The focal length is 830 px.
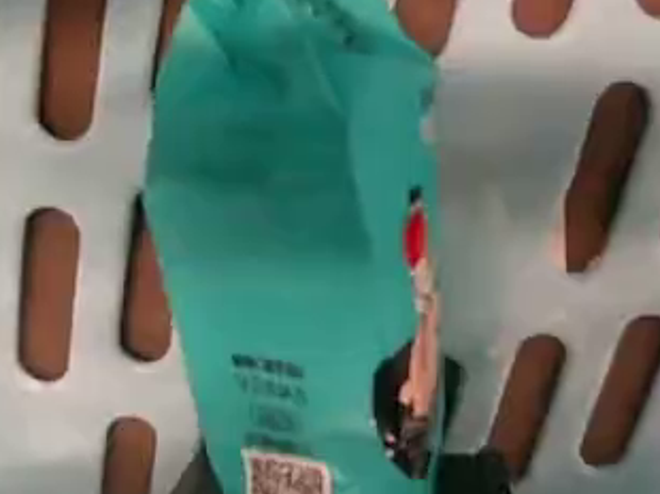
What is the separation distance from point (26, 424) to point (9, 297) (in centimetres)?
2.9

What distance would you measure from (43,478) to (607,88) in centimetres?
14.0

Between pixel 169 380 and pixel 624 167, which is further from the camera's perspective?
pixel 169 380

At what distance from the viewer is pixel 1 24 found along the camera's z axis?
0.146m

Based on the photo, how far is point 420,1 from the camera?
140 millimetres

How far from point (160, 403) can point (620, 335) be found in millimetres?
95

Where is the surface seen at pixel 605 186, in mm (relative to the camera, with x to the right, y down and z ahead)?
(51, -11, 150)

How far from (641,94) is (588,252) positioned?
0.031 m

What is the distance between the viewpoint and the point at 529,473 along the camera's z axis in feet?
0.573

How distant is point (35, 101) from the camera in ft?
0.495

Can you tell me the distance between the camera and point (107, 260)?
16.2 cm

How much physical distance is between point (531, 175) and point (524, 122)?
10 mm

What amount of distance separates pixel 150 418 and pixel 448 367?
63 mm

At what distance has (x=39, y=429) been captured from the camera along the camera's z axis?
0.177 metres

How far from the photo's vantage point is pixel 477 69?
0.470 ft

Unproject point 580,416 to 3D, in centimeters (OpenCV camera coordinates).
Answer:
(5.2, 3.5, 16.9)

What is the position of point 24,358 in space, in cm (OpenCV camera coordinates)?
(-6.1, 2.2, 17.1)

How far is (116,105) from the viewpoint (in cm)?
15.0

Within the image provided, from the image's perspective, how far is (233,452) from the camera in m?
0.107

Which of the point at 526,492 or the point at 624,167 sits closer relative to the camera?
the point at 624,167
